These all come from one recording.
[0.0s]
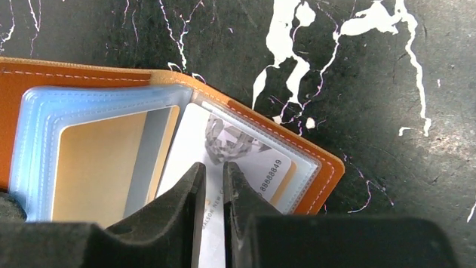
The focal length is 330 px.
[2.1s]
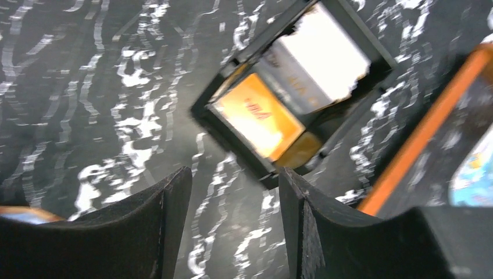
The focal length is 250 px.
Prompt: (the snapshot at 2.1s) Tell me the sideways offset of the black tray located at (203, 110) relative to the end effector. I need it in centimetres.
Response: left 3.5 centimeters

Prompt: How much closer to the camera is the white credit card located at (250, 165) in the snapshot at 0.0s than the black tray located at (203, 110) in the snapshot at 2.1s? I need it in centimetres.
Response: 11.0 centimeters

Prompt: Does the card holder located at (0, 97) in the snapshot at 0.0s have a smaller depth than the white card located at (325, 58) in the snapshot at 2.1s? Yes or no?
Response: yes

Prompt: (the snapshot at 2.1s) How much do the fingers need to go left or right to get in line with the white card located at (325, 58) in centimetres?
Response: right 9.0 centimeters

